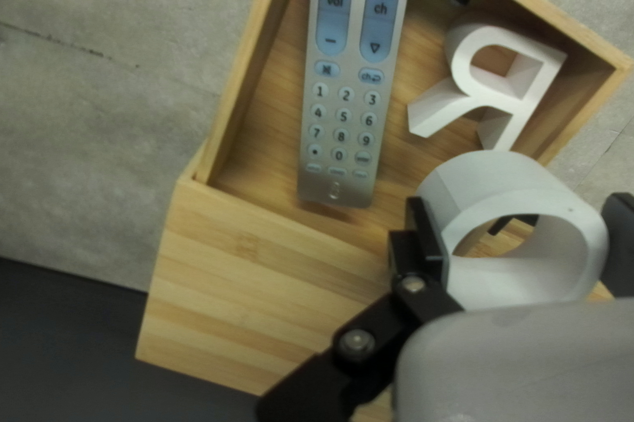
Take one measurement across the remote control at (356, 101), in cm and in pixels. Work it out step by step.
Physical size ≈ 4.9 cm
Edge pixels: (303, 97), (388, 104)
Size in pixels = √((388 − 303)² + (104 − 97)²) = 85 px
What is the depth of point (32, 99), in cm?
39.1
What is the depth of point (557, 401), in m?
0.065
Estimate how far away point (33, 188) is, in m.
0.463
